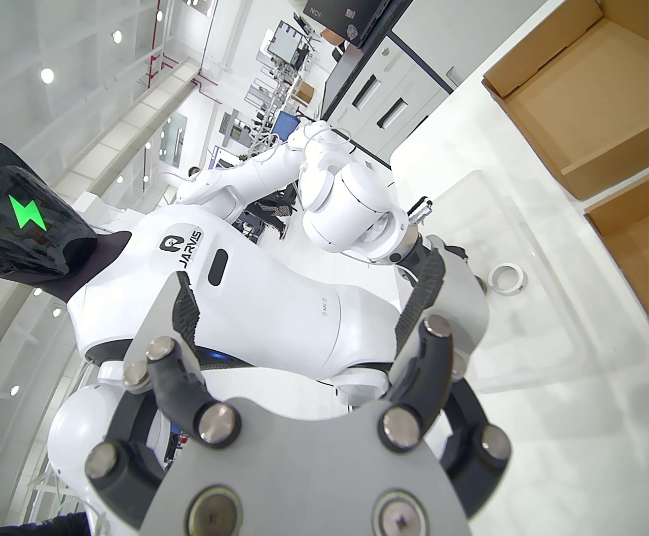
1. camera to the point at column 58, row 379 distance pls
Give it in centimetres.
The point at column 58, row 379 sits about 416.7 centimetres away.
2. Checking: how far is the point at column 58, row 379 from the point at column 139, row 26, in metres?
6.810 metres or so.
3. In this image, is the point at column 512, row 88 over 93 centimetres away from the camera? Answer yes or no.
No
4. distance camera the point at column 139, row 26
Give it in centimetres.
The depth is 430.4 centimetres.
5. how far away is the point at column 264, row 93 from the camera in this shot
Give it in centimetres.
The point at column 264, row 93 sits about 452.3 centimetres away.
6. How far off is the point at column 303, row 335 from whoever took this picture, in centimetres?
Maybe 46.3 centimetres.
